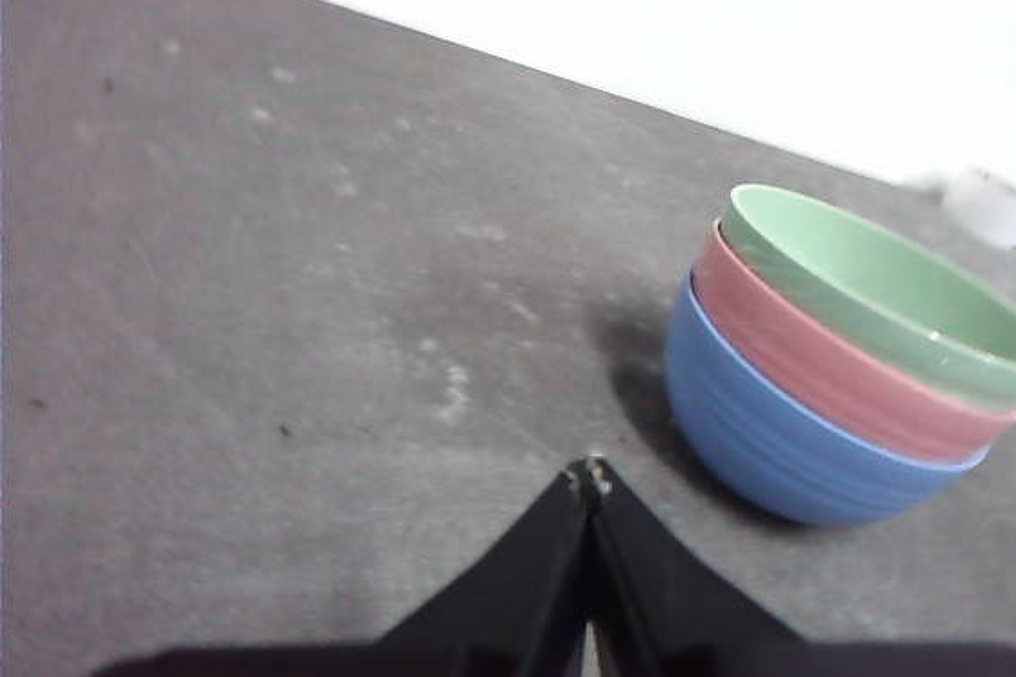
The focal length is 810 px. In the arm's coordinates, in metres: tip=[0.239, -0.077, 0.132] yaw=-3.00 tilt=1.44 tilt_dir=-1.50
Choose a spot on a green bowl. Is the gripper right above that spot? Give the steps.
Green bowl: pixel (889, 290)
Spot straight below the gripper: below the picture
Gap right in the picture: about 0.183 m
Gap up in the picture: about 0.270 m
Picture right, in the arm's axes = (cos(yaw), sin(yaw)) = (cos(-3.00), sin(-3.00)) = (-0.990, -0.141)
Picture up, in the arm's axes = (-sin(yaw), cos(yaw)) = (0.141, -0.990)
Move = gap right * picture right + gap up * picture up = 0.183 * (-0.990, -0.141) + 0.270 * (0.141, -0.990) = (-0.143, -0.293) m
New position = tip + move = (0.239, -0.077) + (-0.143, -0.293) = (0.096, -0.370) m
Length of the move = sqrt((-0.143)^2 + (-0.293)^2) = 0.326 m
Lined up (within 0.02 m)? 0.326 >= 0.02, so no
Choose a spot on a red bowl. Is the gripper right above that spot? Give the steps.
Red bowl: pixel (826, 369)
Spot straight below the gripper: below the picture
Gap right in the picture: about 0.106 m
Gap up in the picture: about 0.144 m
Picture right, in the arm's axes = (cos(yaw), sin(yaw)) = (cos(-3.00), sin(-3.00)) = (-0.990, -0.141)
Picture up, in the arm's axes = (-sin(yaw), cos(yaw)) = (0.141, -0.990)
Move = gap right * picture right + gap up * picture up = 0.106 * (-0.990, -0.141) + 0.144 * (0.141, -0.990) = (-0.085, -0.158) m
New position = tip + move = (0.239, -0.077) + (-0.085, -0.158) = (0.154, -0.235) m
Length of the move = sqrt((-0.085)^2 + (-0.158)^2) = 0.179 m
Lined up (within 0.02 m)? 0.179 >= 0.02, so no
